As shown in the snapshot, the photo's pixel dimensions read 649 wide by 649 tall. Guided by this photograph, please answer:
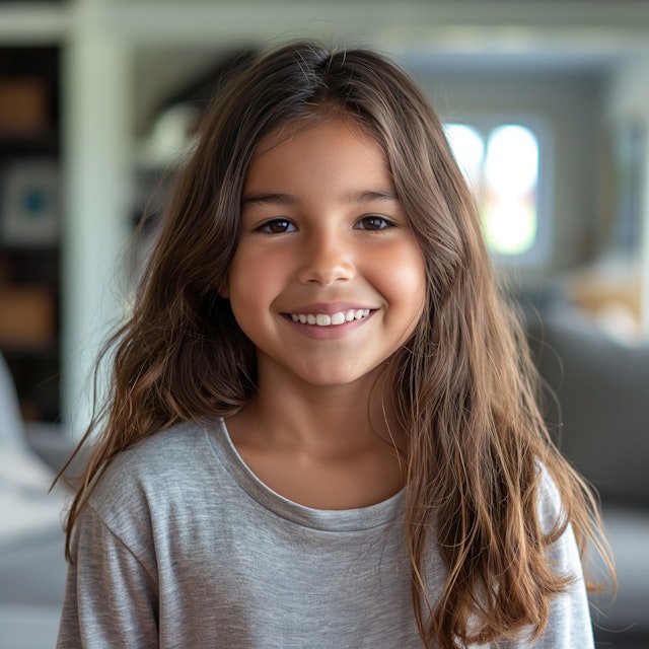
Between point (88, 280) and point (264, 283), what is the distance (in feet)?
12.7

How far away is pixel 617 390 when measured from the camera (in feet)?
7.11

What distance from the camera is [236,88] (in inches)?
36.8

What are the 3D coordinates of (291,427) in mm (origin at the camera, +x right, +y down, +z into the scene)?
(-34, 105, 953)

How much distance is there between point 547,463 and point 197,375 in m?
0.38

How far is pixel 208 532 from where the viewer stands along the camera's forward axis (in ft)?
2.91

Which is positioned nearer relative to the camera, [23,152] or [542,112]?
[23,152]

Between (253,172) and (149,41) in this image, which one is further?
(149,41)

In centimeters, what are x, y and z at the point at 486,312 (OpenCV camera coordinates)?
(18, -1, 102)

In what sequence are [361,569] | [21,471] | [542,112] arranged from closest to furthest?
[361,569] < [21,471] < [542,112]

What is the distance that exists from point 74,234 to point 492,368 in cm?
379

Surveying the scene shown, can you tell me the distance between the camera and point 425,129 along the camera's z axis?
3.07ft

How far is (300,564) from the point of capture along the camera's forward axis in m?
0.88

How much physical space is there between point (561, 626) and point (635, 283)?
6.74 m

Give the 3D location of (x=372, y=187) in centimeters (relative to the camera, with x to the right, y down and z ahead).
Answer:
(5, -13, 88)

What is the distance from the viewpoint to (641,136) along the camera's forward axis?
724 cm

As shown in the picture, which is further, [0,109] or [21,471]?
[0,109]

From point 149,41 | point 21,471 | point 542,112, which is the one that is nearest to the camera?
point 21,471

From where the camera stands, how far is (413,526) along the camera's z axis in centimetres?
89

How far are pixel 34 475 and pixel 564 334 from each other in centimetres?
131

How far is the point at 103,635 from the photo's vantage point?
0.90 meters

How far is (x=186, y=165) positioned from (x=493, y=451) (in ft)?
1.47

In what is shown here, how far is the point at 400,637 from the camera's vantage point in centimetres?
88
